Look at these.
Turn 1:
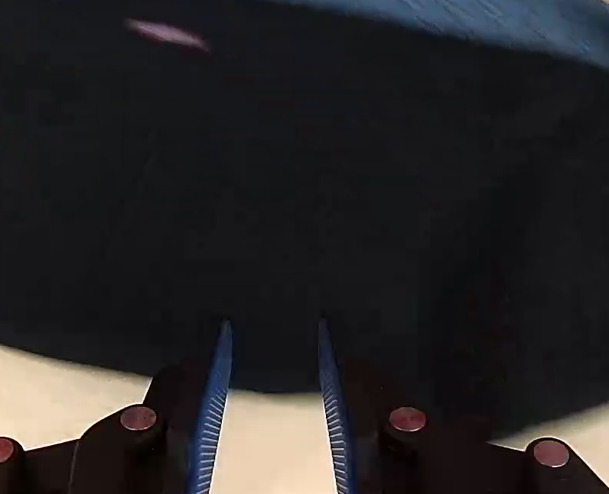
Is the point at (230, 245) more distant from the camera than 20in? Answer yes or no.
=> No.
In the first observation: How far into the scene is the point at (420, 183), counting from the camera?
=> Approx. 7.9in.
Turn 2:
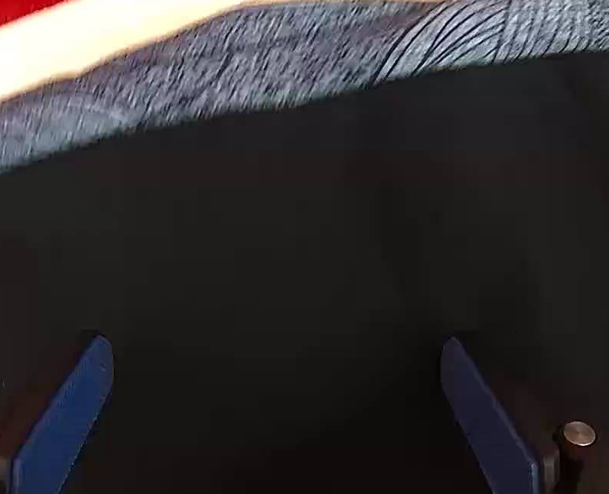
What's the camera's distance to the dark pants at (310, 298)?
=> Approx. 5.1in.
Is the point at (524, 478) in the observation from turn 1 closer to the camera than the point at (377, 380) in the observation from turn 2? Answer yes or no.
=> Yes.
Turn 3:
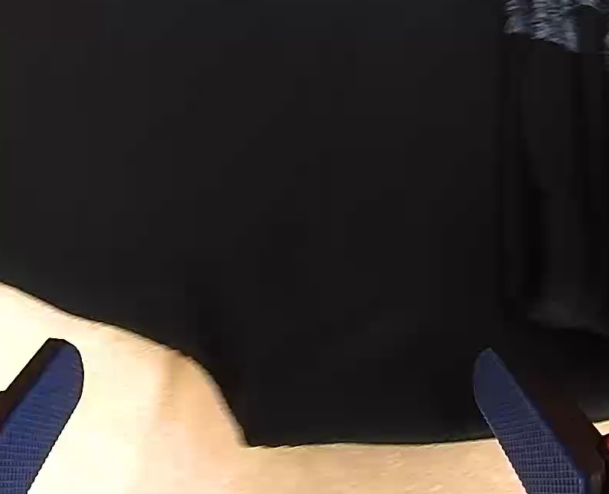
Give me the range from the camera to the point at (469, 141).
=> Approx. 6.0in.
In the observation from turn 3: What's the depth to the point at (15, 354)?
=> Approx. 6.7in.
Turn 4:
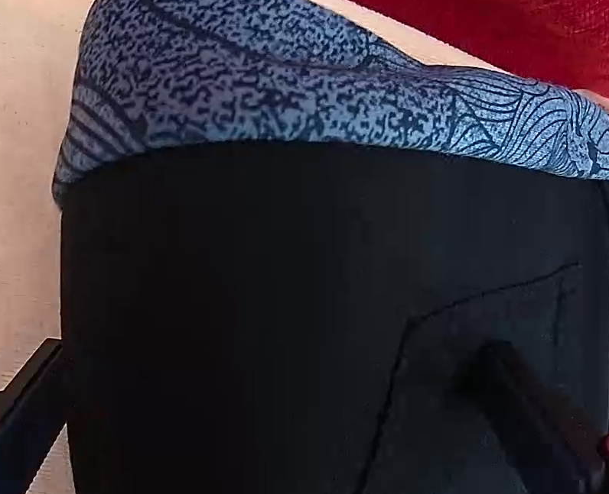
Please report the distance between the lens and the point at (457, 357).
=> Approx. 4.1in.
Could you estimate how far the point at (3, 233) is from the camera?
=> Approx. 3.6in.
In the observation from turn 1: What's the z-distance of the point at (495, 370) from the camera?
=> Approx. 7.5in.
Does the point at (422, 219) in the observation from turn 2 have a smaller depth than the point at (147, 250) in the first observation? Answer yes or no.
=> Yes.
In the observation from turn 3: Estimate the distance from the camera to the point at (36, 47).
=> Approx. 5.7in.
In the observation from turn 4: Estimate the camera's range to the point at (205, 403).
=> Approx. 3.1in.
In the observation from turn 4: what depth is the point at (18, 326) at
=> Approx. 3.7in.
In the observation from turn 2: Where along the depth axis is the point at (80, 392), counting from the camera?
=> Approx. 3.6in.
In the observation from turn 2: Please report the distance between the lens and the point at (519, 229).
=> Approx. 4.9in.
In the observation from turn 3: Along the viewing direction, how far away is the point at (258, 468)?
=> Approx. 6.4in.
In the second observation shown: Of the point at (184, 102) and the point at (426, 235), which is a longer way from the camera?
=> The point at (184, 102).
